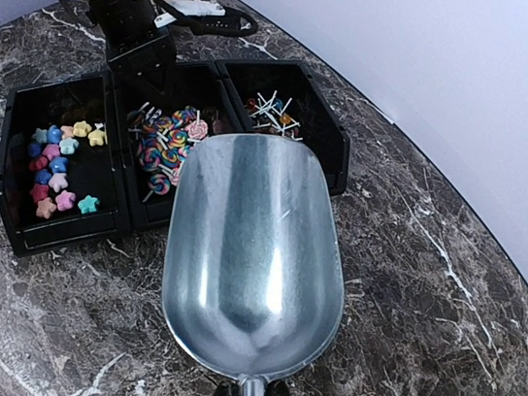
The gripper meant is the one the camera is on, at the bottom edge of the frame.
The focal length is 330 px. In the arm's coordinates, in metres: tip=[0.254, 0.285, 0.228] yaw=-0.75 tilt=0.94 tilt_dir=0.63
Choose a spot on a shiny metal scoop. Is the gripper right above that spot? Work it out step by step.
Shiny metal scoop: pixel (253, 282)
Where the gripper would land: (251, 394)
Offset right in the picture ≈ 0.001 m
Offset up in the picture ≈ 0.037 m
Picture right, in the arm's axes = (cos(yaw), sin(yaw)) = (cos(-0.75), sin(-0.75)) = (0.732, -0.682)
Picture up, in the arm's axes = (-sin(yaw), cos(yaw)) = (0.682, 0.732)
Move = offset right × picture right + offset up × picture up = 0.001 × (0.732, -0.682) + 0.037 × (0.682, 0.732) = (0.026, 0.026) m
New position = tip + move = (0.254, 0.285) + (0.026, 0.026) = (0.280, 0.311) m
Length of the move = √(0.026² + 0.026²) = 0.037 m
Lined up (within 0.02 m)? 0.037 ≥ 0.02, so no
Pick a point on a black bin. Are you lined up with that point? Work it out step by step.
Black bin: pixel (72, 101)
Where the gripper would land: (251, 394)
Offset right in the picture ≈ -0.166 m
Offset up in the picture ≈ 0.277 m
Picture right, in the arm's axes = (cos(yaw), sin(yaw)) = (cos(-0.75), sin(-0.75)) = (0.732, -0.682)
Picture up, in the arm's axes = (-sin(yaw), cos(yaw)) = (0.682, 0.732)
Move = offset right × picture right + offset up × picture up = -0.166 × (0.732, -0.682) + 0.277 × (0.682, 0.732) = (0.067, 0.316) m
New position = tip + move = (0.254, 0.285) + (0.067, 0.316) = (0.321, 0.601) m
Length of the move = √(0.067² + 0.316²) = 0.323 m
Lined up (within 0.02 m)? 0.323 ≥ 0.02, so no
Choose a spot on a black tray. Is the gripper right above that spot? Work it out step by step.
Black tray: pixel (199, 88)
Where the gripper would land: (251, 394)
Offset right in the picture ≈ -0.021 m
Offset up in the picture ≈ 0.322 m
Picture right, in the arm's axes = (cos(yaw), sin(yaw)) = (cos(-0.75), sin(-0.75)) = (0.732, -0.682)
Picture up, in the arm's axes = (-sin(yaw), cos(yaw)) = (0.682, 0.732)
Move = offset right × picture right + offset up × picture up = -0.021 × (0.732, -0.682) + 0.322 × (0.682, 0.732) = (0.204, 0.250) m
New position = tip + move = (0.254, 0.285) + (0.204, 0.250) = (0.458, 0.535) m
Length of the move = √(0.204² + 0.250²) = 0.323 m
Lined up (within 0.02 m)? 0.323 ≥ 0.02, so no
